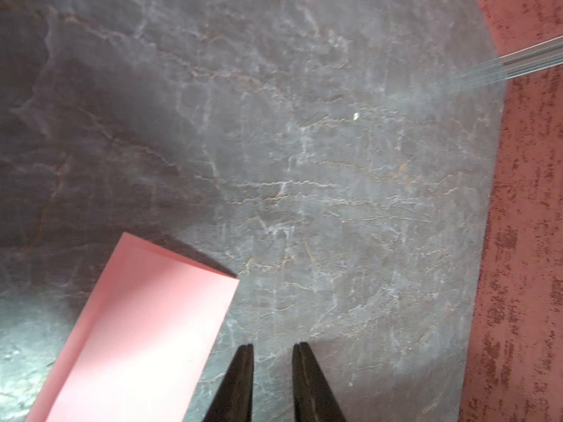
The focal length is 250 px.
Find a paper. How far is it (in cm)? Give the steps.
Location: (122, 381)
Edges: (71, 333), (195, 386)
Apparent span = √((195 − 71)² + (386 − 333)²) = 135 px
True span ≈ 7.4 cm
Depth = focal length × true span ÷ apparent span = 250 × 7.4 ÷ 135 = 13.7 cm
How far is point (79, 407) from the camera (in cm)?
11.3
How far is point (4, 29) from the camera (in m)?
0.096
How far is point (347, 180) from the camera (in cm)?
22.7
